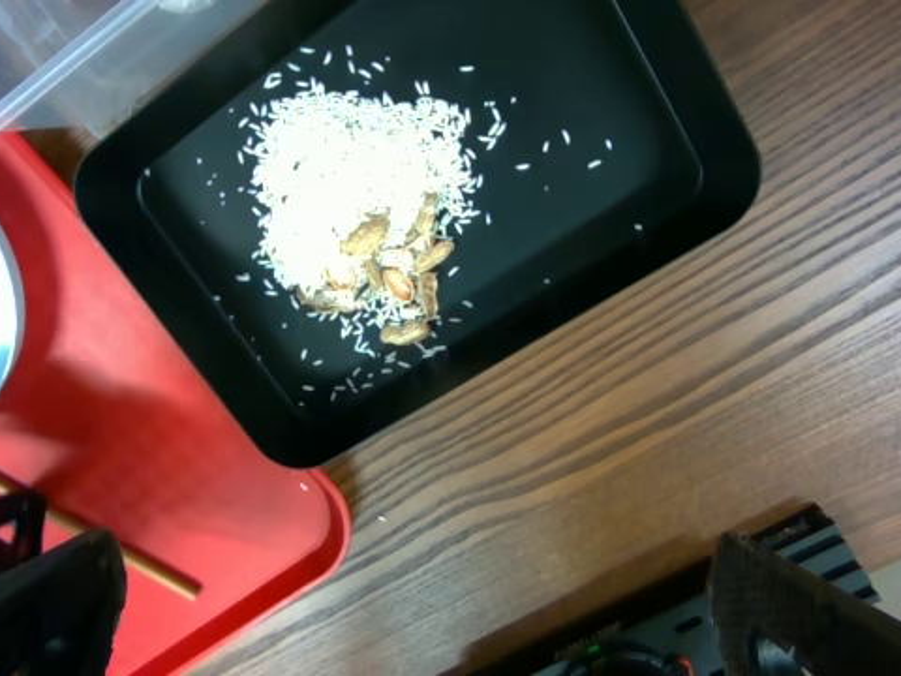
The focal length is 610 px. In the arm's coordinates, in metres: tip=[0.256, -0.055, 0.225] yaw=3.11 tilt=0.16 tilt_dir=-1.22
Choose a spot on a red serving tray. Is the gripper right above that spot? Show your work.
Red serving tray: pixel (109, 430)
Going straight down, the gripper lands at: (444, 280)
Gap right in the image ≈ -0.198 m
Gap up in the image ≈ -0.096 m
Image right, in the arm's axes = (cos(yaw), sin(yaw)) = (cos(3.11), sin(3.11)) = (-1.000, 0.032)
Image up, in the arm's axes = (-sin(yaw), cos(yaw)) = (-0.032, -1.000)
Move = gap right · image right + gap up · image up = -0.198 · (-1.000, 0.032) + (-0.096) · (-0.032, -1.000) = (0.201, 0.090) m
Target = tip + move = (0.256, -0.055) + (0.201, 0.090) = (0.457, 0.035) m
Distance to move = √(0.201² + 0.090²) = 0.220 m
Lined up (within 0.02 m)? 0.220 ≥ 0.02, so no
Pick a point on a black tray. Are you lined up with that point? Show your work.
Black tray: pixel (601, 64)
Going straight down, the gripper lands at: (444, 280)
Gap right in the image ≈ 0.072 m
Gap up in the image ≈ 0.104 m
Image right, in the arm's axes = (cos(yaw), sin(yaw)) = (cos(3.11), sin(3.11)) = (-1.000, 0.032)
Image up, in the arm's axes = (-sin(yaw), cos(yaw)) = (-0.032, -1.000)
Move = gap right · image right + gap up · image up = 0.072 · (-1.000, 0.032) + 0.104 · (-0.032, -1.000) = (-0.075, -0.102) m
Target = tip + move = (0.256, -0.055) + (-0.075, -0.102) = (0.181, -0.157) m
Distance to move = √((-0.075)² + (-0.102)²) = 0.127 m
Lined up (within 0.02 m)? 0.127 ≥ 0.02, so no
